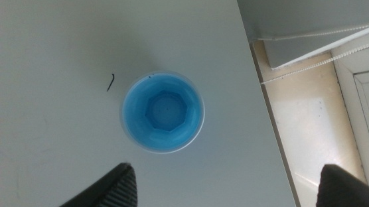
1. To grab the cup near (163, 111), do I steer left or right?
Left
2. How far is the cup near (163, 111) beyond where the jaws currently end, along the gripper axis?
About 21.4 cm
